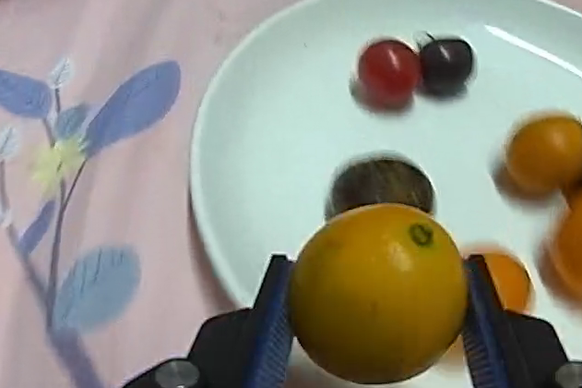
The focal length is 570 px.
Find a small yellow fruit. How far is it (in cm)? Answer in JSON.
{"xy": [376, 295], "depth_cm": 9.8}
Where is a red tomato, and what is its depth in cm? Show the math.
Position in the image: (386, 66)
Endpoints: (389, 39), (389, 107)
Apparent size = 107 − 39 = 68 px
Real size ≈ 3.2 cm
Distance from the camera = focal length × real size / apparent size = 570 × 3.2 / 68 = 26.8 cm
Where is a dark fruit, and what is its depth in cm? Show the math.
Position in the image: (448, 61)
Endpoints: (445, 38), (448, 95)
Apparent size = √((448 − 445)² + (95 − 38)²) = 57 px
Real size ≈ 2.8 cm
Distance from the camera = focal length × real size / apparent size = 570 × 2.8 / 57 = 28.0 cm
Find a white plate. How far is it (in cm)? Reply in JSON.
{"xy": [279, 119], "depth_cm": 25.1}
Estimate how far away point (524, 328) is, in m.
0.093
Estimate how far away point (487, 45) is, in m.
0.313
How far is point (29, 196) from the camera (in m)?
0.216
